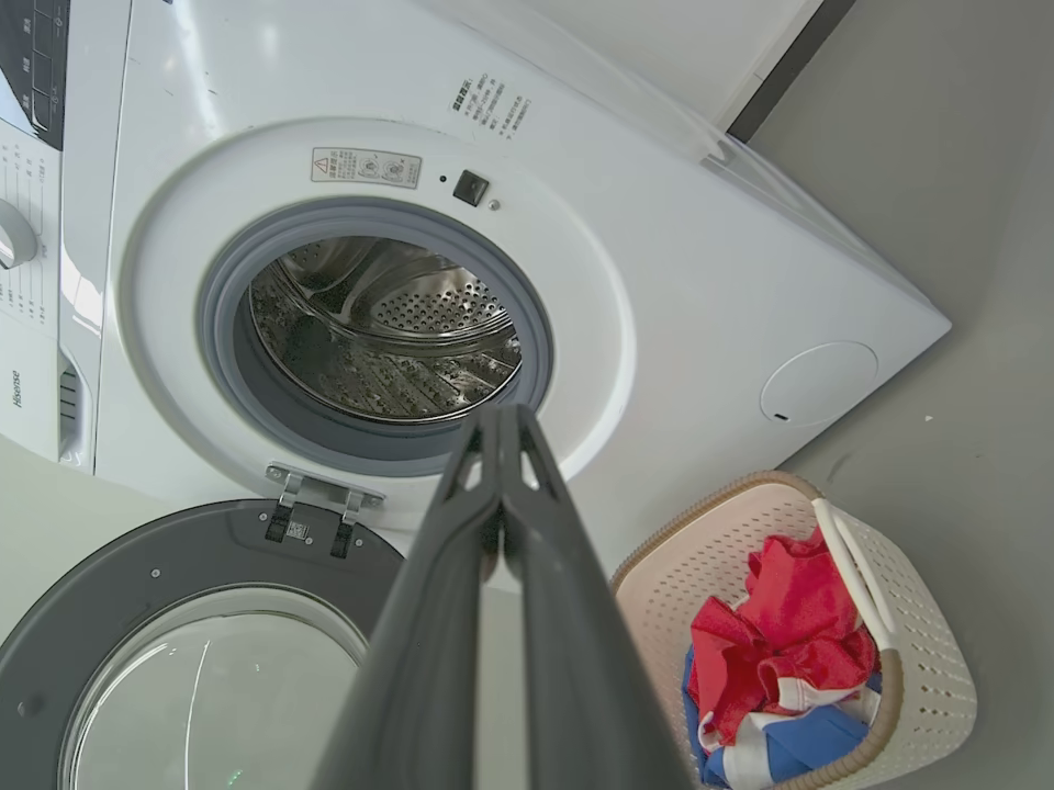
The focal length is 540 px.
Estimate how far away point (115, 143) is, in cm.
37.9
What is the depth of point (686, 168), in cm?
39.4
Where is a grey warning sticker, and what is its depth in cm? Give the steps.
Pixel: (361, 166)
Endpoints: (311, 163), (419, 171)
Size in pixels = √((419 - 311)² + (171 - 163)²) = 108 px
True size ≈ 8.2 cm
Depth = focal length × true size / size in pixels = 540 × 8.2 / 108 = 41.0 cm
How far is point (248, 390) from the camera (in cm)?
56.5
